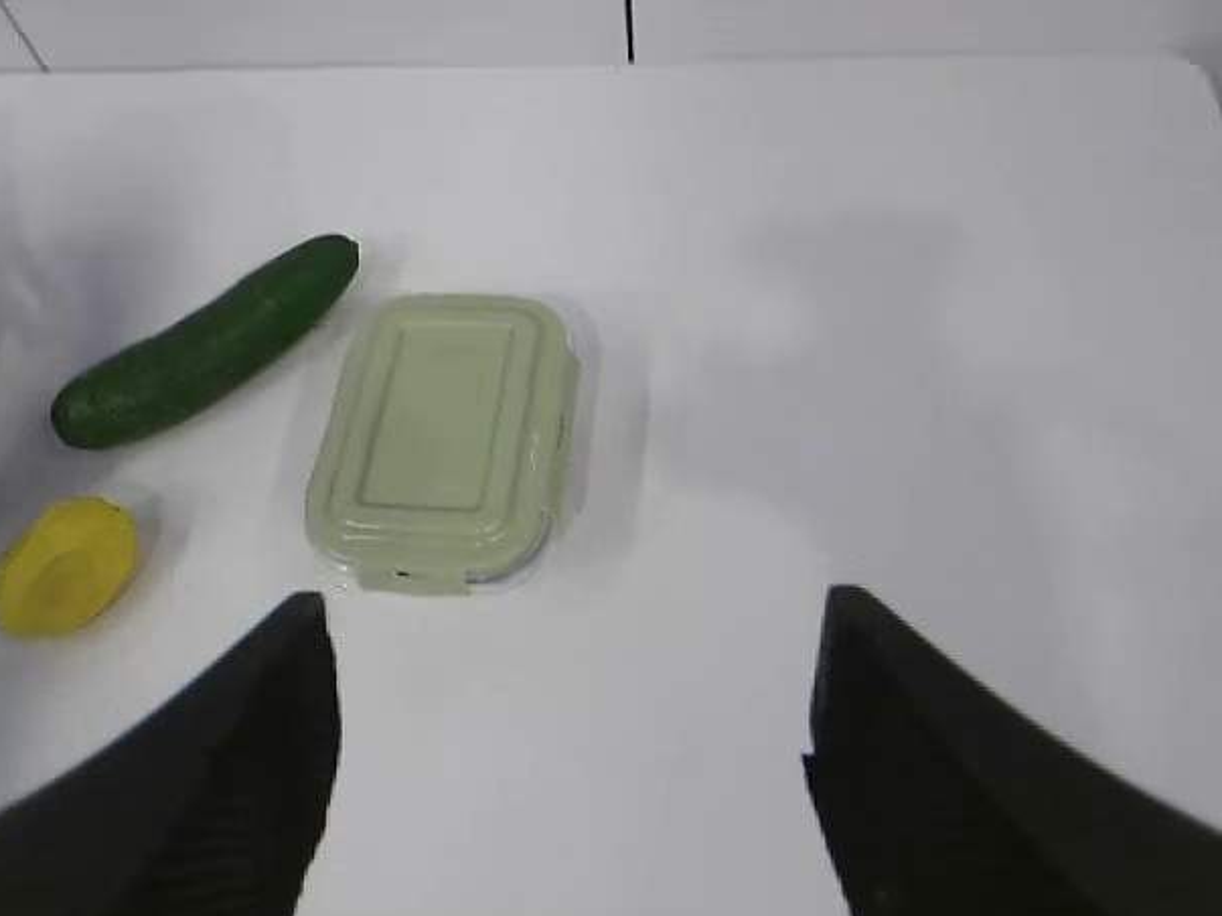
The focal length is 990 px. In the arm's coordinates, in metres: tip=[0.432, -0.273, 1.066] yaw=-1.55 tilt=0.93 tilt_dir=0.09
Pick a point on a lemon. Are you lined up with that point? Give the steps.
Lemon: pixel (61, 572)
Where the gripper would land if lowered straight down: (636, 885)
Error right in the picture ≈ -0.242 m
Error up in the picture ≈ 0.130 m
Picture right, in the arm's axes = (cos(yaw), sin(yaw)) = (cos(-1.55), sin(-1.55)) = (0.021, -1.000)
Picture up, in the arm's axes = (-sin(yaw), cos(yaw)) = (1.000, 0.021)
Move = error right × picture right + error up × picture up = -0.242 × (0.021, -1.000) + 0.130 × (1.000, 0.021) = (0.125, 0.245) m
Goal = tip + move = (0.432, -0.273) + (0.125, 0.245) = (0.557, -0.028) m
Length of the move = √(0.125² + 0.245²) = 0.275 m
Lined up (within 0.02 m)? 0.275 ≥ 0.02, so no
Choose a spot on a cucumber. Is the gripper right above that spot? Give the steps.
Cucumber: pixel (175, 373)
Where the gripper would land if lowered straight down: (636, 885)
Error right in the picture ≈ -0.211 m
Error up in the picture ≈ 0.232 m
Picture right, in the arm's axes = (cos(yaw), sin(yaw)) = (cos(-1.55), sin(-1.55)) = (0.021, -1.000)
Picture up, in the arm's axes = (-sin(yaw), cos(yaw)) = (1.000, 0.021)
Move = error right × picture right + error up × picture up = -0.211 × (0.021, -1.000) + 0.232 × (1.000, 0.021) = (0.228, 0.216) m
Goal = tip + move = (0.432, -0.273) + (0.228, 0.216) = (0.660, -0.057) m
Length of the move = √(0.228² + 0.216²) = 0.314 m
Lined up (within 0.02 m)? 0.314 ≥ 0.02, so no
